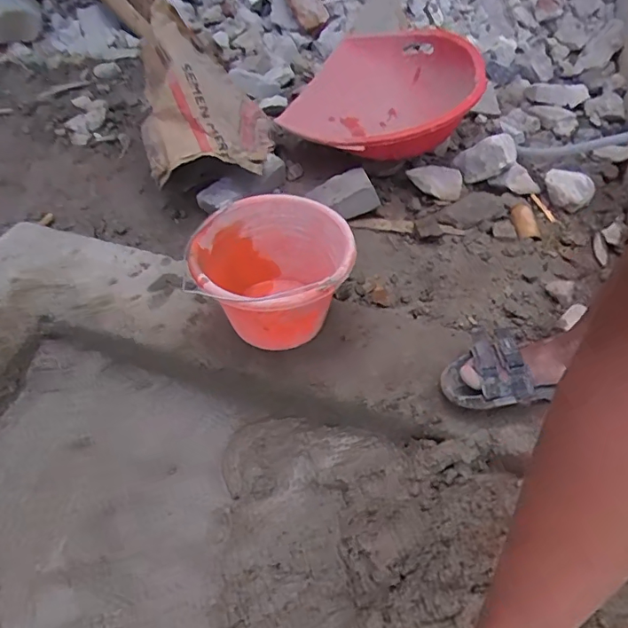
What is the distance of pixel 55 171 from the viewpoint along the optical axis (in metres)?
1.240

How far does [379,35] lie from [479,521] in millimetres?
1168

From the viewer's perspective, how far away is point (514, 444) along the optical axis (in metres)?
0.719

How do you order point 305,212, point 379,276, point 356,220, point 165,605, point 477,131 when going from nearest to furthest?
1. point 165,605
2. point 305,212
3. point 379,276
4. point 356,220
5. point 477,131

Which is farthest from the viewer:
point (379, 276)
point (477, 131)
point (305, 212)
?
point (477, 131)

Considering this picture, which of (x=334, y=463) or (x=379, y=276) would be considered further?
(x=379, y=276)

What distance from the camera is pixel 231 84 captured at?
111.6 cm

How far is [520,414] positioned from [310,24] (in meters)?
1.226

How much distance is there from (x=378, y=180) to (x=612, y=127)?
65.5 centimetres

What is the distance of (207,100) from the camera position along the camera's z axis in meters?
1.024

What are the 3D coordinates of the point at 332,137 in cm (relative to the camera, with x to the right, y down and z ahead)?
(4.1, -40.2, 116.9)

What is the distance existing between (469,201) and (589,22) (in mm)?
945

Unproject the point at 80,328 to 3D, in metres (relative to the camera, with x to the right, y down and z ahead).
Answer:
(-0.405, 0.025, 0.888)

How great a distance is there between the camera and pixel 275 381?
79.2 centimetres

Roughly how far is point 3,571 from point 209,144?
799 mm

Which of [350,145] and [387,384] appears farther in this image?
[350,145]

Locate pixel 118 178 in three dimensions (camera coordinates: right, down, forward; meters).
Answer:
(-0.450, -0.311, 1.178)

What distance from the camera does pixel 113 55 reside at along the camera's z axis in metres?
1.541

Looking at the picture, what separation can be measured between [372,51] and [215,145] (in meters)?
0.531

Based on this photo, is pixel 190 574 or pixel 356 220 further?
pixel 356 220

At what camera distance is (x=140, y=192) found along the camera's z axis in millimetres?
1176

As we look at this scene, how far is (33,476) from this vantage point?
800 millimetres

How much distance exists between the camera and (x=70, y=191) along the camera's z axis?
116.7 centimetres
